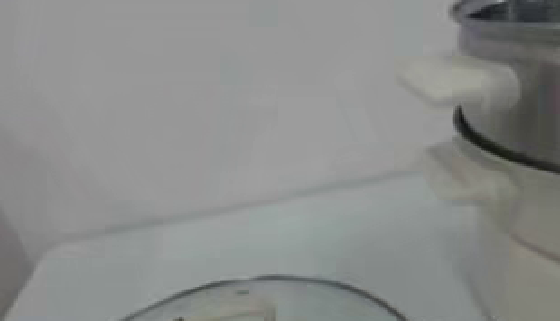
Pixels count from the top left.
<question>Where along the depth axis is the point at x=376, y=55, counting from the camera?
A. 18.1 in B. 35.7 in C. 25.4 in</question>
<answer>C.</answer>
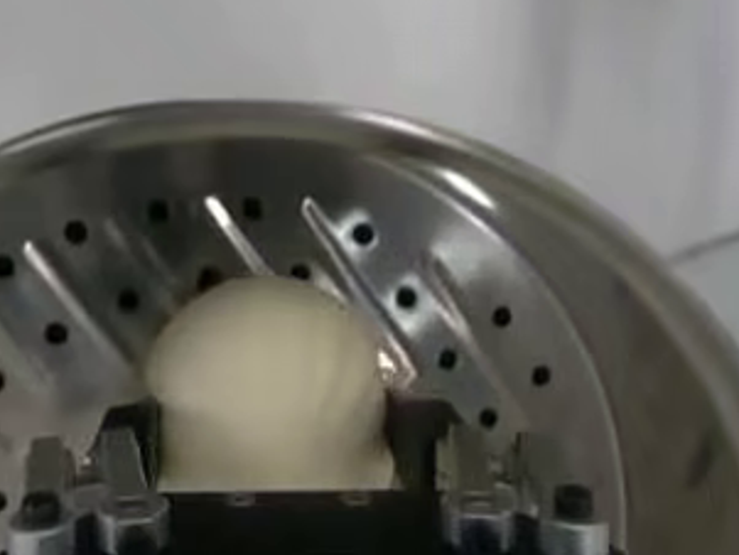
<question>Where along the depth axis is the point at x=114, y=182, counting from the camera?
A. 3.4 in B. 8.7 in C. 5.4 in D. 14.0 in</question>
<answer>B.</answer>
